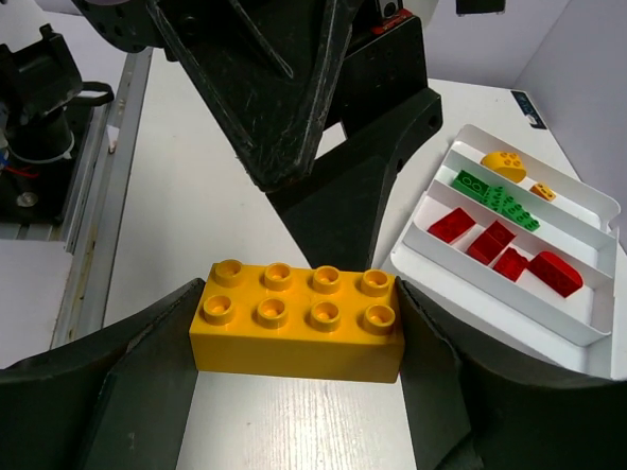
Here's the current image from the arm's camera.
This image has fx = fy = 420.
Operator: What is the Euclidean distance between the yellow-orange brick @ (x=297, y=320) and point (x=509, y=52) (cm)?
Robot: Looks like 87cm.
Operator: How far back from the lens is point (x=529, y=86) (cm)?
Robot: Looks like 82cm.
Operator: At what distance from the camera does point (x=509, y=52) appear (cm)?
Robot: Approximately 80cm.
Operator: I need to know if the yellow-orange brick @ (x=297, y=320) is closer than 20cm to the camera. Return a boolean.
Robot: True
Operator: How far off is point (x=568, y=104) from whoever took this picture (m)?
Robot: It's 0.73m away.
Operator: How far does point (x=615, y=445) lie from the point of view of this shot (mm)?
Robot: Looks like 45mm.
